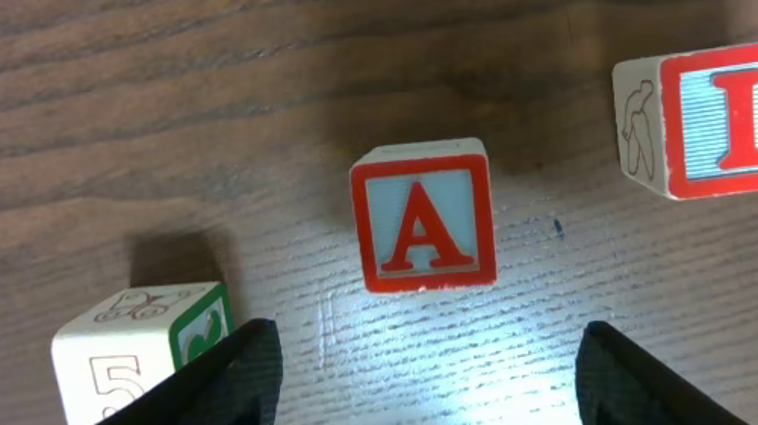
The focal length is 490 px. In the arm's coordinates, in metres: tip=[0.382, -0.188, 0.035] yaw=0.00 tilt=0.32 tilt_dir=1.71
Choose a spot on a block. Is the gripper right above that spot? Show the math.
Block: at (714, 105)
Going straight down, the gripper lands at: (427, 269)
Offset right in the picture: about 0.058 m
Offset up in the picture: about 0.047 m
Picture right, in the arm's axes = (cos(yaw), sin(yaw)) = (cos(0.00), sin(0.00)) = (1.000, 0.000)
Picture up, in the arm's axes = (-sin(yaw), cos(yaw)) = (0.000, 1.000)
Move = offset right * picture right + offset up * picture up = 0.058 * (1.000, 0.000) + 0.047 * (0.000, 1.000) = (0.058, 0.047) m
Target = tip + move = (0.382, -0.188) + (0.058, 0.047) = (0.440, -0.141) m
Distance to move = sqrt(0.058^2 + 0.047^2) = 0.075 m
Lined up (within 0.02 m)? 0.075 >= 0.02, so no
